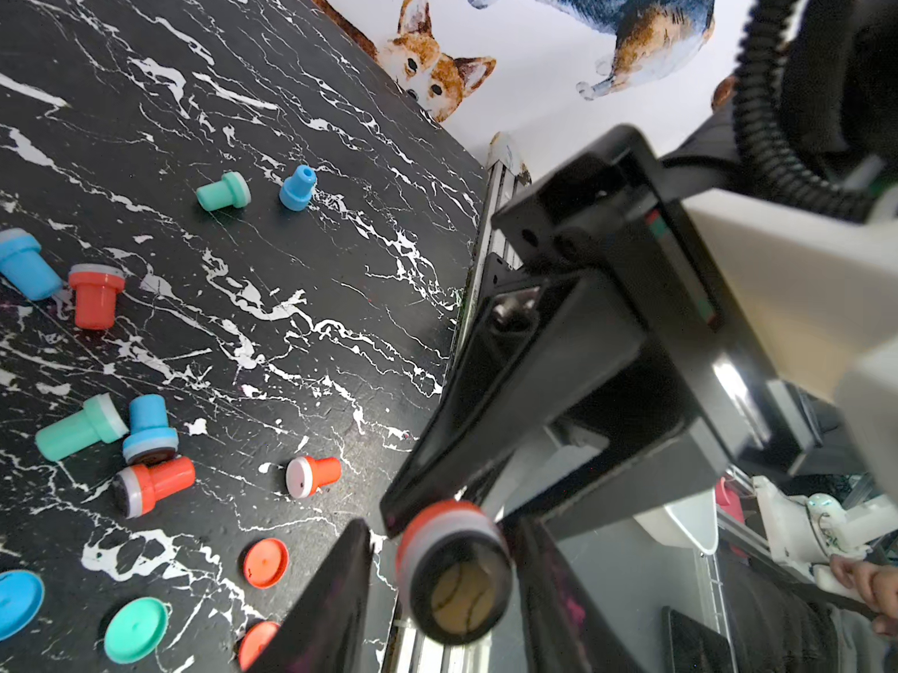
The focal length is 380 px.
How far is the blue cap seen at column 297, row 189 from my fingertips? A rough figure will do.
=> My estimate: 330 mm.
